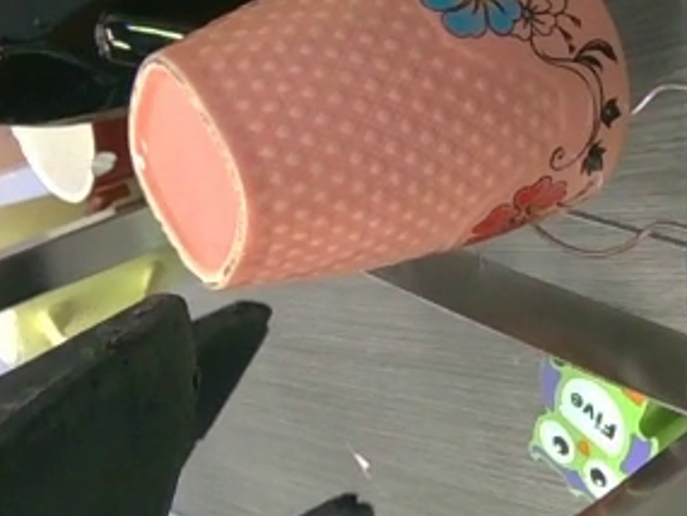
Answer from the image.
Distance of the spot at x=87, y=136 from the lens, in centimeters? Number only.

48.9

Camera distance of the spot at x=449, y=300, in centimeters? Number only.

31.4

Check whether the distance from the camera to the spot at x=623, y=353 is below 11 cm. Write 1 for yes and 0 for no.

0

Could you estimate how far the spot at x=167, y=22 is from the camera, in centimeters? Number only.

30.5

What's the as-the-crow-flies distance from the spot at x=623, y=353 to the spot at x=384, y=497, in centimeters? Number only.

30.9

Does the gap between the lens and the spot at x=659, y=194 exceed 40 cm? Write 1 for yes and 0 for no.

0

